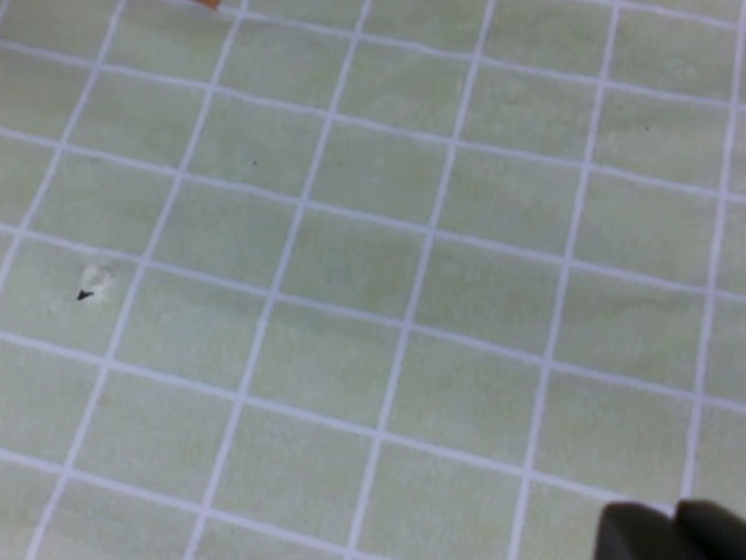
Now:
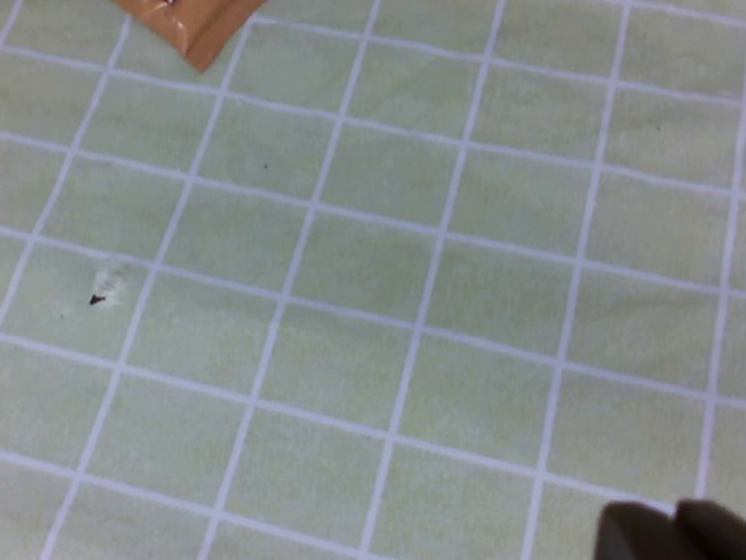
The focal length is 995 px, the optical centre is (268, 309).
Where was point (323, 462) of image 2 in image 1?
[311, 459]
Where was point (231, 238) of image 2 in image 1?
[220, 234]
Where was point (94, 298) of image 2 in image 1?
[82, 294]
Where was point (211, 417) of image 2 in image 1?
[199, 414]
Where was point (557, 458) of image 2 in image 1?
[544, 457]
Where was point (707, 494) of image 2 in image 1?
[697, 495]
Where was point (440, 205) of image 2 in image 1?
[429, 203]
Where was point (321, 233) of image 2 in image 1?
[311, 230]
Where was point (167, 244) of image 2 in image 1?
[156, 240]
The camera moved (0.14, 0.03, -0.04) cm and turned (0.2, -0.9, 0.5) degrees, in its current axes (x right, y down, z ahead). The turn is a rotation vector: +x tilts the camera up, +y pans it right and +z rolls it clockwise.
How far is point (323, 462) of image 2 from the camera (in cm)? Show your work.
Same point in image 1: (311, 459)
Lens distortion: small
Corrected for the turn = (311, 459) rotated by (-0.2, 0.9, -0.5) degrees = (328, 462)
Parallax in x = 328 - 323 = 5 px, too small to triangulate
Depth ≈ 32.5 cm
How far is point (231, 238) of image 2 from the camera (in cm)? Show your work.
Same point in image 1: (220, 234)
Lens distortion: small
Corrected for the turn = (220, 234) rotated by (-0.2, 0.9, -0.5) degrees = (235, 238)
Parallax in x = 235 - 231 = 4 px, too small to triangulate
Depth ≈ 36.3 cm
